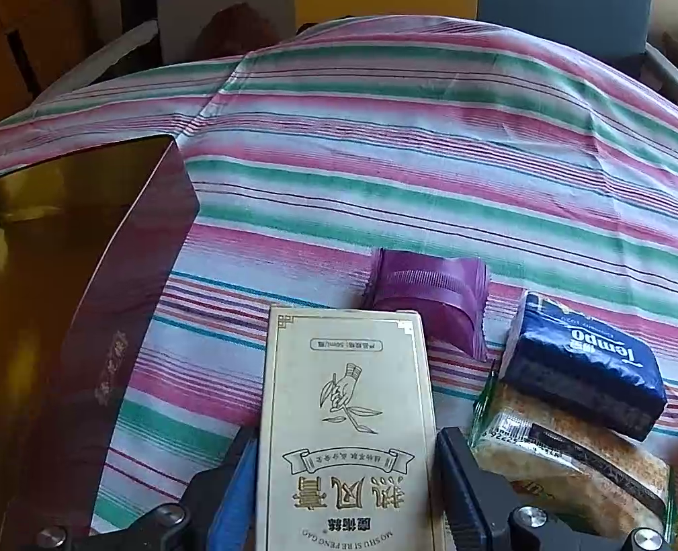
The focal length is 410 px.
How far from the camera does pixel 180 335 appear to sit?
0.647 ft

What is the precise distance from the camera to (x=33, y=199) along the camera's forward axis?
0.269 metres

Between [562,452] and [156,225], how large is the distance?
212 mm

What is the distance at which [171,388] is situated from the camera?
17.8 cm

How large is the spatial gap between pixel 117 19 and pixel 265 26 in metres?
0.783

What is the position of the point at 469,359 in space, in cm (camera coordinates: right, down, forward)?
(6.1, 3.8, 18.3)

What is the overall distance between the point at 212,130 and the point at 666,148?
1.395 feet

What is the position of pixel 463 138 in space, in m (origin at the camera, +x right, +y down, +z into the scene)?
(0.095, -0.109, 0.301)

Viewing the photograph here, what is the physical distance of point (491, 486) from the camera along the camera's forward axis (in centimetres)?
7.9

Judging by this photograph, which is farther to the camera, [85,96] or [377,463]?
[85,96]

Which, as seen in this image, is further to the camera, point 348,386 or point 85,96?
point 85,96

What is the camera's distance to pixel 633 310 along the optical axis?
196 millimetres

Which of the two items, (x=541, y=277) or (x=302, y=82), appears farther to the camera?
(x=302, y=82)

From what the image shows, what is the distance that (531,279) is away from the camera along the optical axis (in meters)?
0.214

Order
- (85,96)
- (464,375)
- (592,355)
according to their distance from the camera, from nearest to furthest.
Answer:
(592,355) → (464,375) → (85,96)

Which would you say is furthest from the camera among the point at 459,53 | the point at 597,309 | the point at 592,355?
the point at 459,53

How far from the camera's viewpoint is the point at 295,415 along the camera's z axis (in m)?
0.113

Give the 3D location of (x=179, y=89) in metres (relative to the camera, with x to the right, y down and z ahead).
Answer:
(-0.173, -0.208, 0.398)

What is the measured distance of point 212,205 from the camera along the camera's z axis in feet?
0.856

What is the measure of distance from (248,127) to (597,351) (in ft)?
0.976

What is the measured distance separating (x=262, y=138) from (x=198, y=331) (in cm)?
17.8

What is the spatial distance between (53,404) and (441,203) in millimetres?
235

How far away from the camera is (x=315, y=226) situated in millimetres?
244
